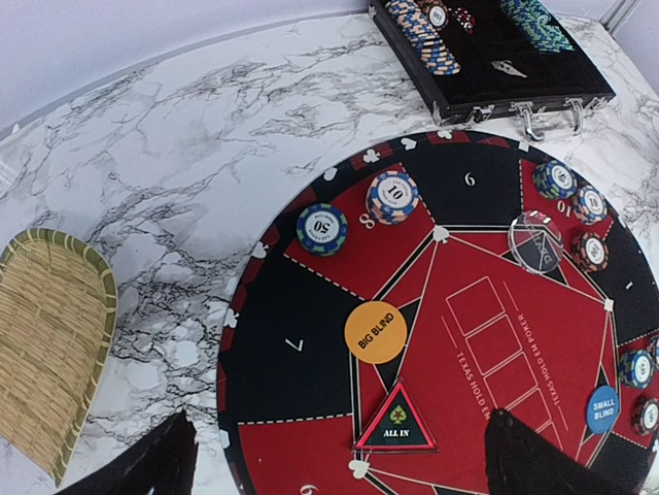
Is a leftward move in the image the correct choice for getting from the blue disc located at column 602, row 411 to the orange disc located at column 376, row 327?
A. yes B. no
A.
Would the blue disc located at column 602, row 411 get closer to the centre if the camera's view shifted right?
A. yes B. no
A.
